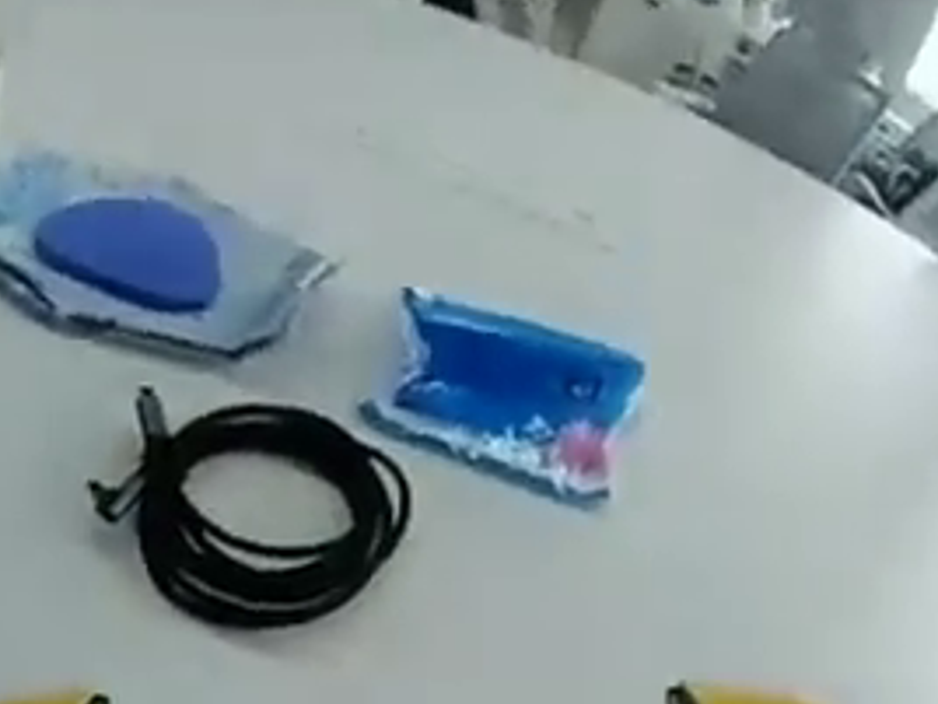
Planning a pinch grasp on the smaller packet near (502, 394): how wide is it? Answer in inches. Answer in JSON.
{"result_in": 3.0}

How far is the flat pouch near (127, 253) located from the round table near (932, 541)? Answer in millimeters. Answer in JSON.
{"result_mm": 551}

